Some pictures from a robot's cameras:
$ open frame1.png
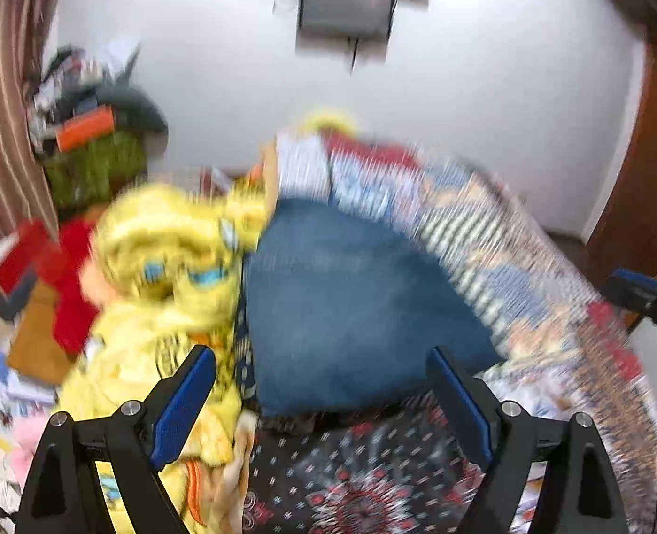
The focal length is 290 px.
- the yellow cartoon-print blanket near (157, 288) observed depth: 34.0 cm
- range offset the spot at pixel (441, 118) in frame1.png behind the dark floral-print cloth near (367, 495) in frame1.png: 106.5 cm
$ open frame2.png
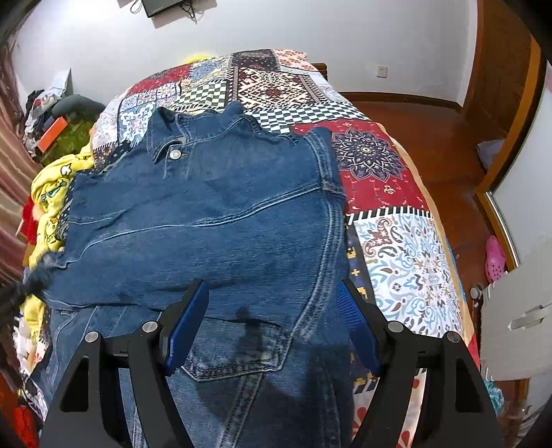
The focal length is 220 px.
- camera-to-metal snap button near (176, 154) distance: 29.5 cm
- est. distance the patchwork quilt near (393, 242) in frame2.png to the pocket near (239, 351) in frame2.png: 16.6 cm
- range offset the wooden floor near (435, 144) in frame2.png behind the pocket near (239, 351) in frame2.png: 90.1 cm
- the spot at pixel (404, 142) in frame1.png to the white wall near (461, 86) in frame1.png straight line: 45.5 cm
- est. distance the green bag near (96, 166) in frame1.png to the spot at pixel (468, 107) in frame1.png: 181.9 cm
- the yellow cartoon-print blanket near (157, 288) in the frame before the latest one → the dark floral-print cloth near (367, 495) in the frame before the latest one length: 35.6 cm
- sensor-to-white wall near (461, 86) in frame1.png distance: 113.9 cm
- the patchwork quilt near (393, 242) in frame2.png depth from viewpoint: 18.8 cm
